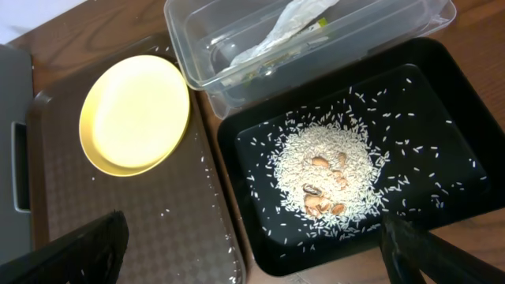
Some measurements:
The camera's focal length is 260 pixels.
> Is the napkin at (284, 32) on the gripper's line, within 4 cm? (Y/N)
N
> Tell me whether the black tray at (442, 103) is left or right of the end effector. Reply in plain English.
It's right for the black tray at (442, 103).
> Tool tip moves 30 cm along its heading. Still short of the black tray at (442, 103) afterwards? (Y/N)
N
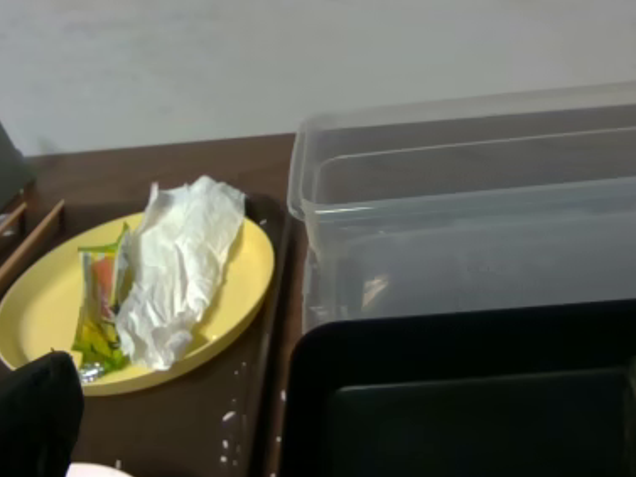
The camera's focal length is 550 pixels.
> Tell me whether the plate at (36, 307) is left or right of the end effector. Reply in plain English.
It's left for the plate at (36, 307).
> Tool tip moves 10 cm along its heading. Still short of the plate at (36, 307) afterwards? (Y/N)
Y
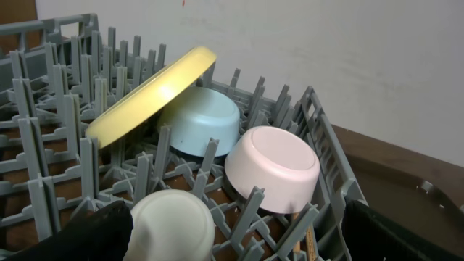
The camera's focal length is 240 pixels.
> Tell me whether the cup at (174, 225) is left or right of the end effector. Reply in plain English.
It's left for the cup at (174, 225).
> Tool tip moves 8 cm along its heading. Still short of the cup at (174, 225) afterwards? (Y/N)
N
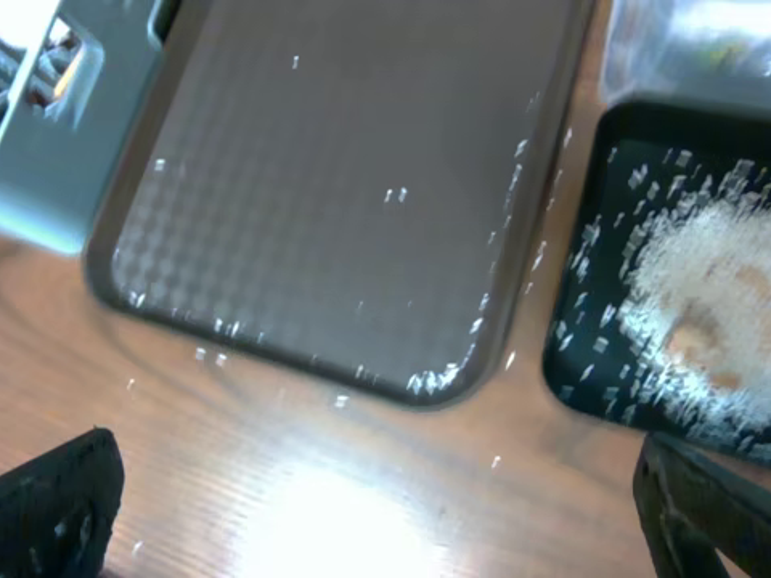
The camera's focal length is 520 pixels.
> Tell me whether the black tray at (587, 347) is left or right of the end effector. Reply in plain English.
It's right for the black tray at (587, 347).
